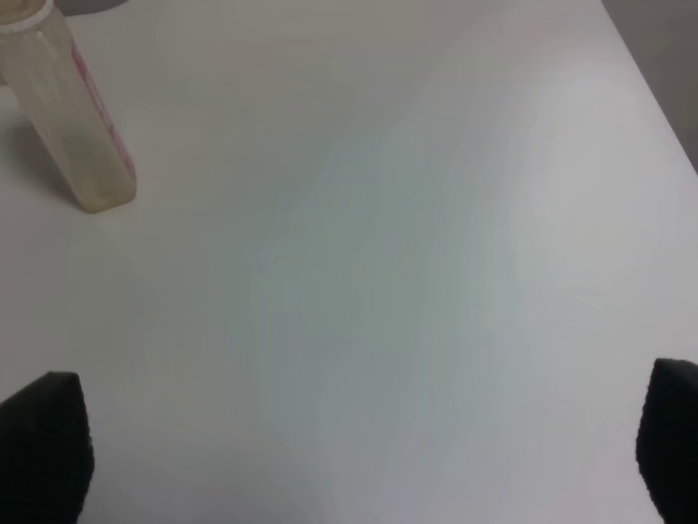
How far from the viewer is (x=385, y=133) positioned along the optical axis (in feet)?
1.57

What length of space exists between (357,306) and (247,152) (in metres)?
0.15

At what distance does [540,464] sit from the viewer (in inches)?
12.86

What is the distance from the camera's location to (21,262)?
41.5 centimetres

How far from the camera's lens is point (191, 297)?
1.298 ft

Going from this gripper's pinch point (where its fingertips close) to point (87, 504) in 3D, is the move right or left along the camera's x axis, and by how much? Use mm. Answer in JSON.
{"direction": "left", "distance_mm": 131}

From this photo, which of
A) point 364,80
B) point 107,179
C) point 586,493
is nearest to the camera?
point 586,493

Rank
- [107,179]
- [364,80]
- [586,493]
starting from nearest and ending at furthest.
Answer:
[586,493] < [107,179] < [364,80]

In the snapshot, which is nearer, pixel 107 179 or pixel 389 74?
pixel 107 179

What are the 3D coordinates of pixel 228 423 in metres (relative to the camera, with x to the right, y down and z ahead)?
(-0.062, 0.082, 0.346)

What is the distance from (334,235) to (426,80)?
0.564 feet

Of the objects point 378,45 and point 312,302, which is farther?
point 378,45

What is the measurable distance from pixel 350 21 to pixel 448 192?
8.49 inches

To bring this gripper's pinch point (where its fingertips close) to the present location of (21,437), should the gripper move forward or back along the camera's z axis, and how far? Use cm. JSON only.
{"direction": "back", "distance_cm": 2.4}

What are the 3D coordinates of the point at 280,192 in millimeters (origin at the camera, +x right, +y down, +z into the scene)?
(-45, -50, 447)

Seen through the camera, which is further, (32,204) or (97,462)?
(32,204)

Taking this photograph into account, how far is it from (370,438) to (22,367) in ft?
0.65

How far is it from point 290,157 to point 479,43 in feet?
0.65

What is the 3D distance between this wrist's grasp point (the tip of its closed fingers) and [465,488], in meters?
0.22

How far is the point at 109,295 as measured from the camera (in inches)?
15.69

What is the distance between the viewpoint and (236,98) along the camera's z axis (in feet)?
1.67

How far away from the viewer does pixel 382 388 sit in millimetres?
355

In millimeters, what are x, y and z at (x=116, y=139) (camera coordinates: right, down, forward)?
(-144, -79, 413)

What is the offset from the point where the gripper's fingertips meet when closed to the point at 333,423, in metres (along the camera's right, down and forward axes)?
(-0.012, 0.051, 0.224)

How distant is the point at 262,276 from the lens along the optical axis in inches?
15.89

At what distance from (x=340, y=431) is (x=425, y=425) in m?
0.04

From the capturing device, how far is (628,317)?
0.38 meters
